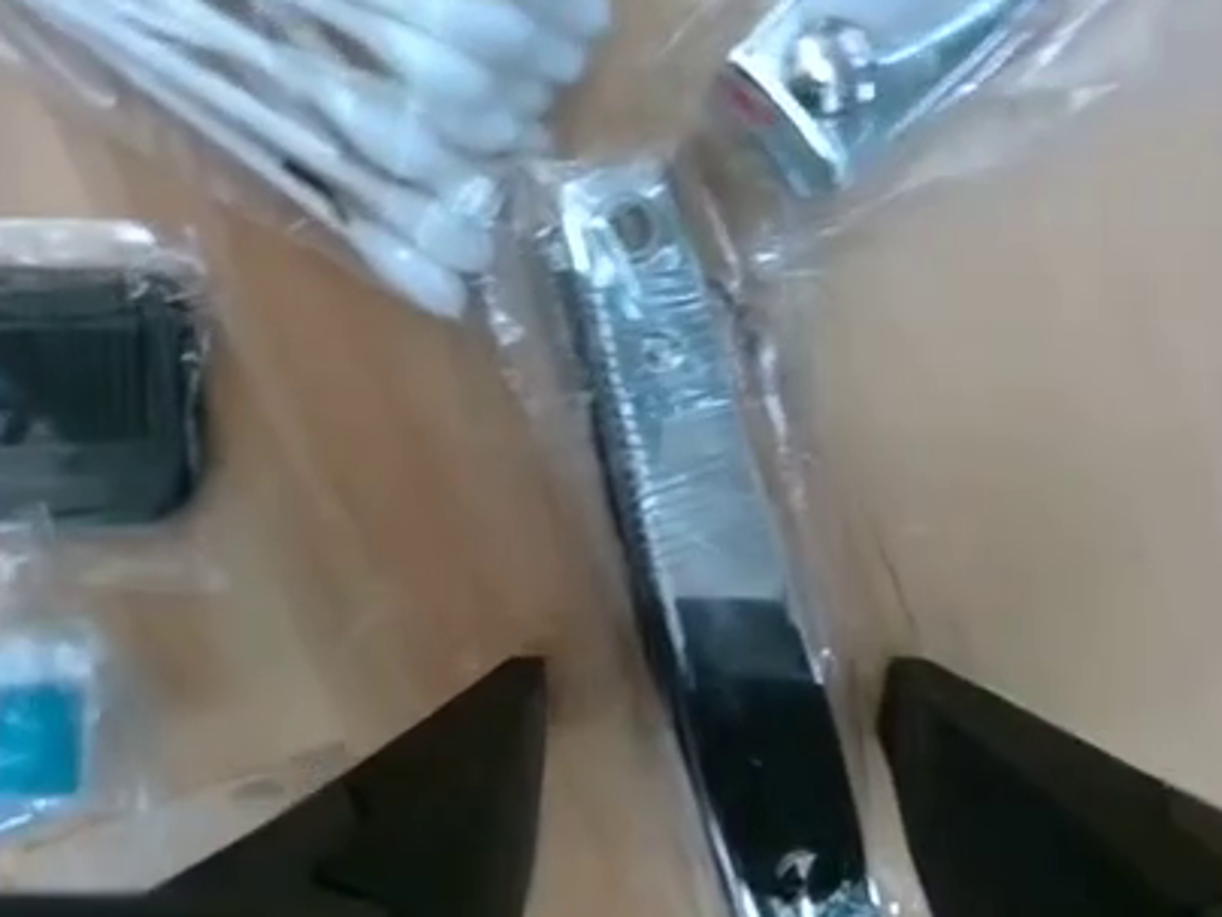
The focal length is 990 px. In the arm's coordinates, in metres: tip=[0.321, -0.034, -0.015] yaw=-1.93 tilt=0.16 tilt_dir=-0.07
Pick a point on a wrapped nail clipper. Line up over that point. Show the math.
Wrapped nail clipper: at (703, 631)
Going straight down, the gripper lands at: (720, 696)
Gap right in the picture ≈ -0.002 m
Gap up in the picture ≈ 0.011 m
Picture right, in the arm's axes = (cos(yaw), sin(yaw)) = (cos(-1.93), sin(-1.93)) = (-0.352, -0.936)
Picture up, in the arm's axes = (-sin(yaw), cos(yaw)) = (0.936, -0.352)
Move = gap right × picture right + gap up × picture up = -0.002 × (-0.352, -0.936) + 0.011 × (0.936, -0.352) = (0.011, -0.002) m
Target = tip + move = (0.321, -0.034) + (0.011, -0.002) = (0.332, -0.036) m
Distance to move = √(0.011² + (-0.002)²) = 0.011 m
Lined up to begin with (within 0.02 m)? 0.011 < 0.02, so yes
